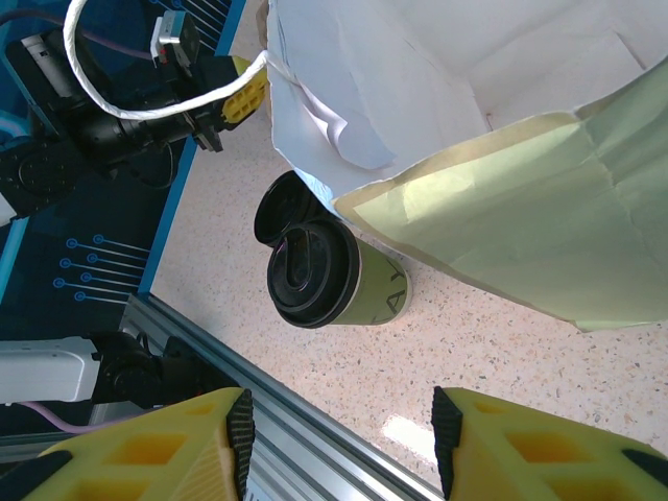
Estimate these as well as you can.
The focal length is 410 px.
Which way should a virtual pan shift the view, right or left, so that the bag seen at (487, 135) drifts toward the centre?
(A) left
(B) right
B
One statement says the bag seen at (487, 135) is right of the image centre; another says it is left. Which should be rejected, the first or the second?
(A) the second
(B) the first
A
